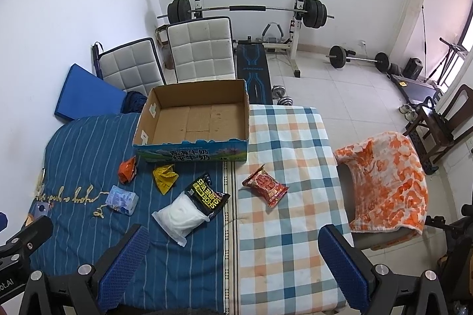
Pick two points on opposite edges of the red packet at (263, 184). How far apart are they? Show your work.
True span ≈ 11.4 cm
Edges: (251, 174), (280, 200)
Apparent span = √((280 − 251)² + (200 − 174)²) = 39 px
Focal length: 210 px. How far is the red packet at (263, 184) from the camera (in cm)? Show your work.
Depth = focal length × true span / apparent span = 210 × 11.4 / 39 = 61.4 cm
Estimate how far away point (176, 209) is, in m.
0.53
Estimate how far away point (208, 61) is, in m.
1.27
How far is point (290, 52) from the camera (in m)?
2.10
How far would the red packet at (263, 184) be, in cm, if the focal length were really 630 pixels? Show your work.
Depth = focal length × true span / apparent span = 630 × 11.4 / 39 = 184.2 cm
